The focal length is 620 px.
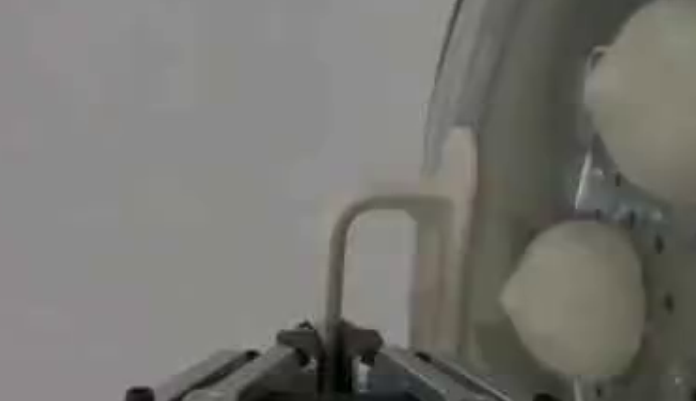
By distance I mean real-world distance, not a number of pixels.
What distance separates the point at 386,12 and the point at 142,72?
210mm

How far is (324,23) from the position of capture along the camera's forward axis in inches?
20.30

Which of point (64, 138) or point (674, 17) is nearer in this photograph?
point (674, 17)

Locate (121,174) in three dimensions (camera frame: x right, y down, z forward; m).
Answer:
(-0.193, -0.022, 0.513)

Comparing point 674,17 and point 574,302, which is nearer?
point 674,17

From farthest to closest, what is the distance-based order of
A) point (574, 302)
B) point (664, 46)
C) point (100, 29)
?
point (100, 29)
point (574, 302)
point (664, 46)

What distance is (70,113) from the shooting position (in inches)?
19.81

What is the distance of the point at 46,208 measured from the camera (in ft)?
1.678

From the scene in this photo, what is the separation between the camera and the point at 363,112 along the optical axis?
526mm

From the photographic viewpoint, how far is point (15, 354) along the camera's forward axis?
0.525 metres

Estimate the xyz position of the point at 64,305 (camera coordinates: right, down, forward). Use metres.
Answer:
(-0.247, 0.092, 0.523)

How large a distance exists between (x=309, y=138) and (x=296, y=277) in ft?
0.394

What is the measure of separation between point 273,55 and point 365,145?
108 millimetres

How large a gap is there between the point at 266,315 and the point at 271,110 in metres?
0.177

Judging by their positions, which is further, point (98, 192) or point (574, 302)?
point (98, 192)

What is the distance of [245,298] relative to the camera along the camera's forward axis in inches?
21.10

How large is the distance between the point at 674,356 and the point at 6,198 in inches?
19.50

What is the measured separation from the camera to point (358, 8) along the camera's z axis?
51.7cm

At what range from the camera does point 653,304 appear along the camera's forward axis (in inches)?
10.44

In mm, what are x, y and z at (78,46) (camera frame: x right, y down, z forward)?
(-225, -128, 497)

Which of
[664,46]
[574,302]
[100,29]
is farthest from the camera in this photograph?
[100,29]

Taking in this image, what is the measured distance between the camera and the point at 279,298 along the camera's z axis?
0.538m

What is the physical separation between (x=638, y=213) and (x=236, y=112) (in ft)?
1.093
